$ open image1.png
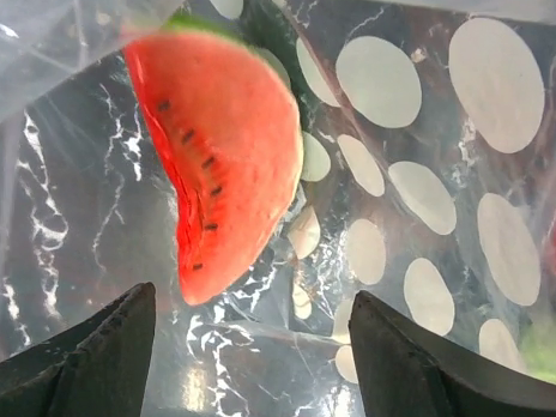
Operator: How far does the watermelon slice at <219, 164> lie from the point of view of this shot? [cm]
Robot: 20.9
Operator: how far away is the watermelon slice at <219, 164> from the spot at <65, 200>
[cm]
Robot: 14.3
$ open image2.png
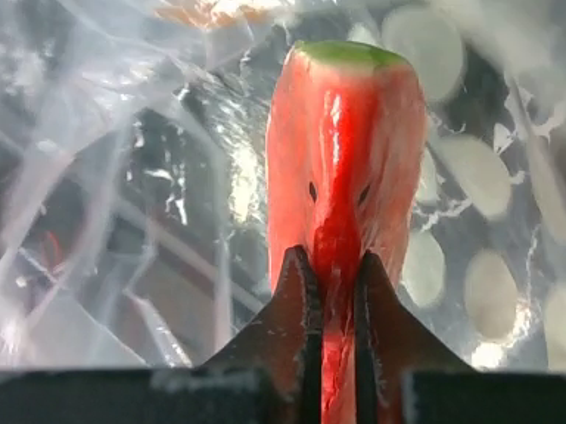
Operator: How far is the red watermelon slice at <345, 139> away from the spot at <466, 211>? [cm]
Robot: 14.9
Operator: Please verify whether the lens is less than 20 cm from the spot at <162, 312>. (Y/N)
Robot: N
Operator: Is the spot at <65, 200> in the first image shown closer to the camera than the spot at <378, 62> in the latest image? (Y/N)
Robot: N
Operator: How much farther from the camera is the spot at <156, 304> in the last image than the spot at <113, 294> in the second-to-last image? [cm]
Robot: 11.1
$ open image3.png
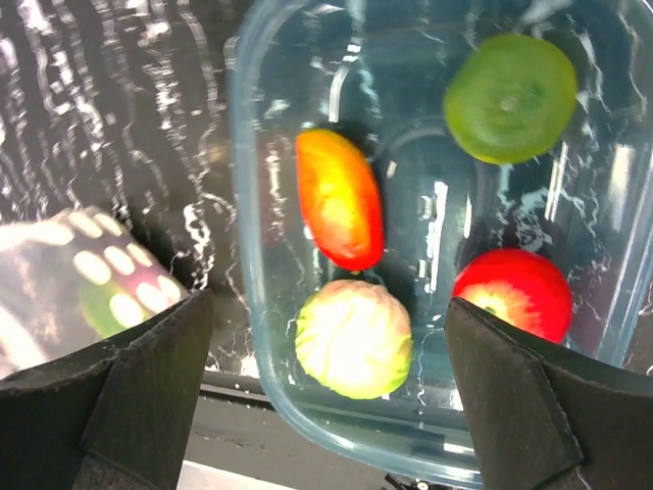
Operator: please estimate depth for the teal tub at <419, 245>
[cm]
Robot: 33.6
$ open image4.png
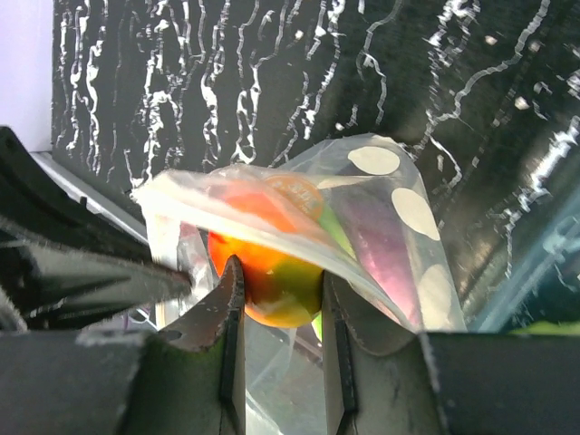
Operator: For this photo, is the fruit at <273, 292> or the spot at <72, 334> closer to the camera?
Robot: spot at <72, 334>
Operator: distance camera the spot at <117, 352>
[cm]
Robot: 3.4
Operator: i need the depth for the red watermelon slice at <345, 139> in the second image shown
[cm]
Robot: 9.8
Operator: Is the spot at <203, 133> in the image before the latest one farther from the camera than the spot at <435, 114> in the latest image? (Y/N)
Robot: Y
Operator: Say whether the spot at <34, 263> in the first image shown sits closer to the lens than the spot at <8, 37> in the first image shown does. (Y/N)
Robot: N
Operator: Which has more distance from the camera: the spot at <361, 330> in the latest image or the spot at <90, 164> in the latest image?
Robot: spot at <90, 164> in the latest image
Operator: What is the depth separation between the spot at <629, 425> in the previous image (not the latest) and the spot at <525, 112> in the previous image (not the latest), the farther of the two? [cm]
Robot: 16.8
